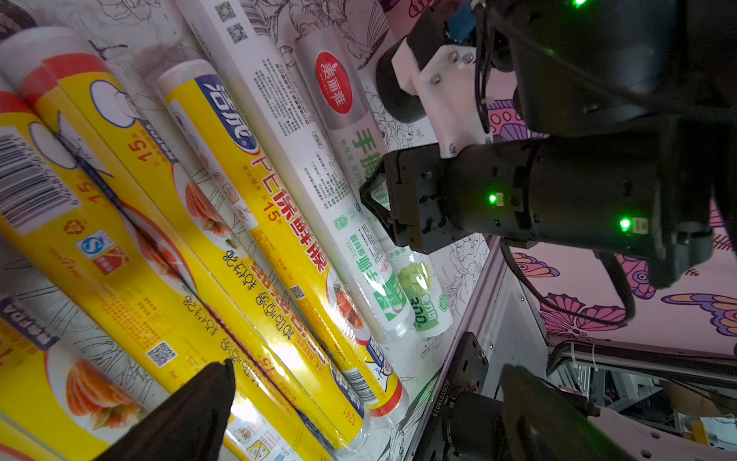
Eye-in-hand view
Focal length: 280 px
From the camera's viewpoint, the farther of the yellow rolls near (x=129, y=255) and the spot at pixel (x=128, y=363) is the spot at pixel (x=128, y=363).
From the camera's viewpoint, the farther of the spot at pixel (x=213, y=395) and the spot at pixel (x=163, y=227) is the spot at pixel (x=163, y=227).
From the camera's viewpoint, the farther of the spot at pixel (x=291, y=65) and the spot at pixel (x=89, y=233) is the spot at pixel (x=291, y=65).
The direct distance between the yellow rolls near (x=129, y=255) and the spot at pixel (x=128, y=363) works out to 6.7 centimetres.
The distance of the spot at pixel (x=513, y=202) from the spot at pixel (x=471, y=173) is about 3.1 centimetres.
